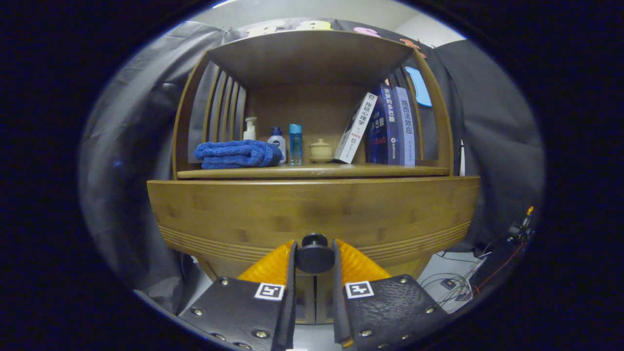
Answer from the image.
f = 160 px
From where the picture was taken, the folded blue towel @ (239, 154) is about 281 millimeters away.
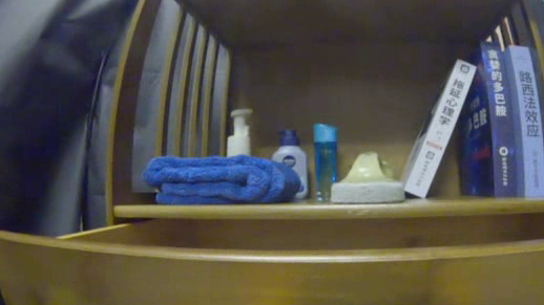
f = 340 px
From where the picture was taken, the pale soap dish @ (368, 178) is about 331 millimeters away.
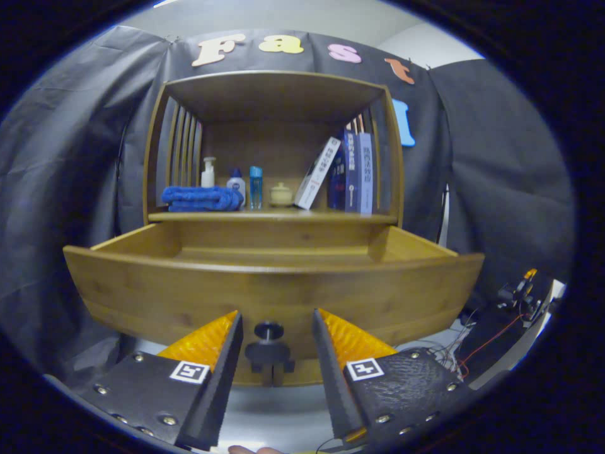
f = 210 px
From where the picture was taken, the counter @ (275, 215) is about 392 millimeters away.
